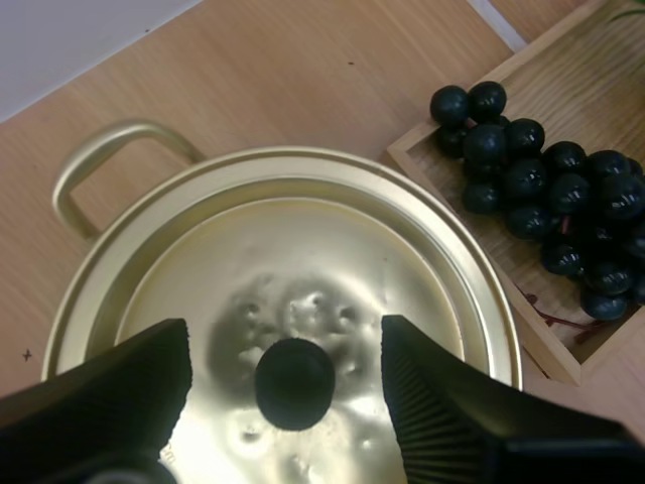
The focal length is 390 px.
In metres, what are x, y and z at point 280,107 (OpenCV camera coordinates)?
(-0.030, -0.081, 0.239)

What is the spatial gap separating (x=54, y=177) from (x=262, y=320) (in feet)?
0.538

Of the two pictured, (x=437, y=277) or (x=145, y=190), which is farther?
(x=145, y=190)

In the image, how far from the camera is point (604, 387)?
0.228 metres

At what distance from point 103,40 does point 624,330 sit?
34.2 cm

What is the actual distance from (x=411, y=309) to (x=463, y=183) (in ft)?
0.352

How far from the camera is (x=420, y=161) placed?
228 mm

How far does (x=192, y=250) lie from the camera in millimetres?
150

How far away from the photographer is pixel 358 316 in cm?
14.8

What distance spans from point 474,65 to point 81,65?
244 mm

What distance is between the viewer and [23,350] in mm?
203

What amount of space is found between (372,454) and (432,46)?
239 mm

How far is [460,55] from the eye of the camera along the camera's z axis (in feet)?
0.836

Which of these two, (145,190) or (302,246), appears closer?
(302,246)

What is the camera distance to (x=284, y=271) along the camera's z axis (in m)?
0.149

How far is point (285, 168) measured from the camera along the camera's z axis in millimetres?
153

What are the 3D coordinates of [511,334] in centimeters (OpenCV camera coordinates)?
(7.0, 3.6, 15.1)

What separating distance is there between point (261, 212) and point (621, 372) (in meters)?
0.232

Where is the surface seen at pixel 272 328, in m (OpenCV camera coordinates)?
(-0.021, 0.032, 0.143)

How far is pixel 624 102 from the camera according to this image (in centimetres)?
25.0

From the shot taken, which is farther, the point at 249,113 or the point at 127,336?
the point at 249,113
